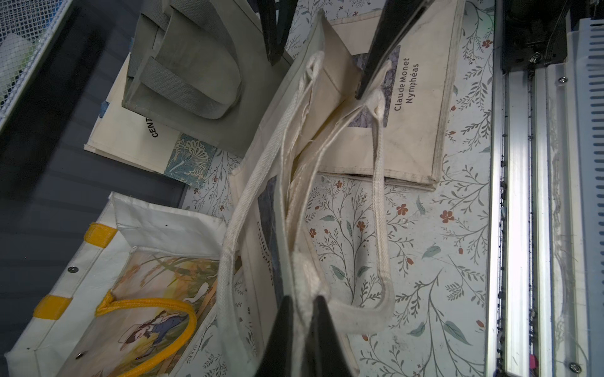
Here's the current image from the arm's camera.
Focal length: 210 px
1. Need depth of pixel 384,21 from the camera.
4.9 in
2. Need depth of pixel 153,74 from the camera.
12.8 in
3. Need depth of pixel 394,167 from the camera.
15.2 in
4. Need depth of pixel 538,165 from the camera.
11.8 in
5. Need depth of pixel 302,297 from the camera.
3.5 in
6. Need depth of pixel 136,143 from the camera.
19.5 in
